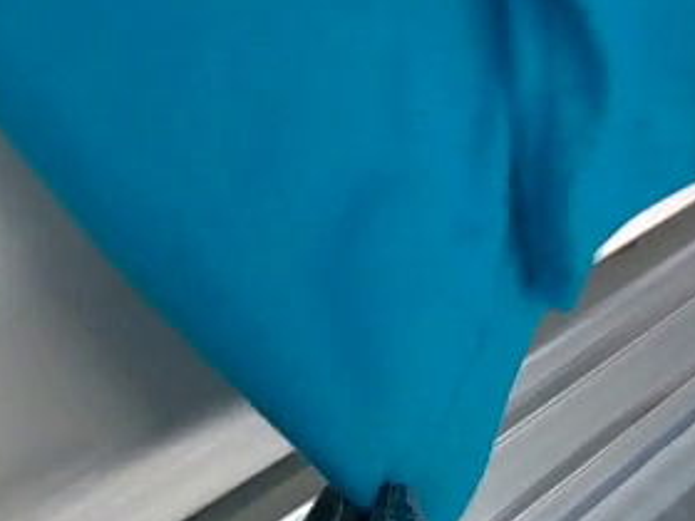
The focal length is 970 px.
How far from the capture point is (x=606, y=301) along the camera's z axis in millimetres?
259

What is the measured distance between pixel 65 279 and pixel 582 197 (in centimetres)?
10.9

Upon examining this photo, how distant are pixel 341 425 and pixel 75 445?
4.9 cm

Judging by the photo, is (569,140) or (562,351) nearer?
(569,140)

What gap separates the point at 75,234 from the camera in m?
0.163

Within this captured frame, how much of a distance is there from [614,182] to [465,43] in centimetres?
5.0

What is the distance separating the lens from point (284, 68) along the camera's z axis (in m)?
0.172

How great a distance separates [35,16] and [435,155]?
0.262ft

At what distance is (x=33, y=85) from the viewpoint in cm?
14.9

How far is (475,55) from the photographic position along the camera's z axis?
0.196 m

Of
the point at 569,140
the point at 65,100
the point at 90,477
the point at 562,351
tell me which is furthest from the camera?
the point at 562,351

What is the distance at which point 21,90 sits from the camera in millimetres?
148

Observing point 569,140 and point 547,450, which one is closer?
point 569,140

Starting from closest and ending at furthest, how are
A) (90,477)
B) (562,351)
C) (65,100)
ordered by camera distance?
1. (65,100)
2. (90,477)
3. (562,351)

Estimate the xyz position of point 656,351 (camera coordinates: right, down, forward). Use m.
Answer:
(0.092, 0.027, 0.280)

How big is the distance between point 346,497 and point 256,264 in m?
0.055

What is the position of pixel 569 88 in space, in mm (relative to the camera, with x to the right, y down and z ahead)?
(47, -36, 205)

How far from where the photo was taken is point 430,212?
19.5 cm

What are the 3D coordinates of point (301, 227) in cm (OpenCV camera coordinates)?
(-0.8, -0.6, 18.0)

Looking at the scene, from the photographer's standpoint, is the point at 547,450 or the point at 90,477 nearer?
the point at 90,477

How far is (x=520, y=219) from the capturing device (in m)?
0.213

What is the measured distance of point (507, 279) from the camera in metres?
0.215

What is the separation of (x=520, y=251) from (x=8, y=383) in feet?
0.364
